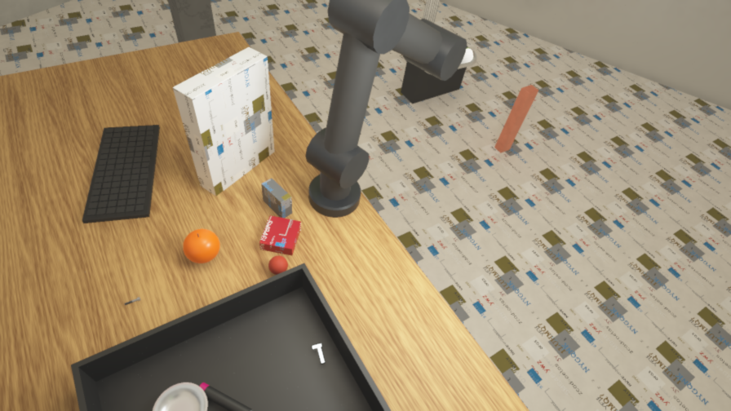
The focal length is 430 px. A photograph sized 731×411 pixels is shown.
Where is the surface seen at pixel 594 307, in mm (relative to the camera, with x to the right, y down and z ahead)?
(955, 424, 1779)

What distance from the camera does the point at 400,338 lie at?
2.708 ft

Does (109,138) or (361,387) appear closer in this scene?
(361,387)

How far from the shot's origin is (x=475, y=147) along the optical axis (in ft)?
7.711

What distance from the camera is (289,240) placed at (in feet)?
2.986

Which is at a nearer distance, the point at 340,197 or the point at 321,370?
the point at 321,370

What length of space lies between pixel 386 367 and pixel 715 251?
2076mm

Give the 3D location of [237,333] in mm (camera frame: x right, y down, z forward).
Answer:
(-238, 238, 794)

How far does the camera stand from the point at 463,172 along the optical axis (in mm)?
2212

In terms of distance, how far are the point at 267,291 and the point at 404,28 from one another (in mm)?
537

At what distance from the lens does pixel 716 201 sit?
2277 millimetres

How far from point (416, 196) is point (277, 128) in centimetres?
103.7

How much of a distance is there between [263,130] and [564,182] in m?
1.782

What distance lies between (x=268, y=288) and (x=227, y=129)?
355 millimetres

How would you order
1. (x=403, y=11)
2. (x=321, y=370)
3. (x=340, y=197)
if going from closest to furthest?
(x=403, y=11), (x=321, y=370), (x=340, y=197)

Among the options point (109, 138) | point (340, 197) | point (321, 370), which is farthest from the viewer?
point (109, 138)

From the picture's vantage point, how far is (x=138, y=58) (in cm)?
130.7

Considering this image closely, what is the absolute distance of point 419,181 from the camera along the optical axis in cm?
213.7

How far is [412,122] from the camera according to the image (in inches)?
95.58

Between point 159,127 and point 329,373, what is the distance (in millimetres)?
778

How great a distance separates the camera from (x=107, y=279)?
0.838m

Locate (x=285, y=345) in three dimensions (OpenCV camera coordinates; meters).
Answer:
(-0.149, 0.259, 0.789)

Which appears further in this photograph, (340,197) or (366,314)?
(340,197)
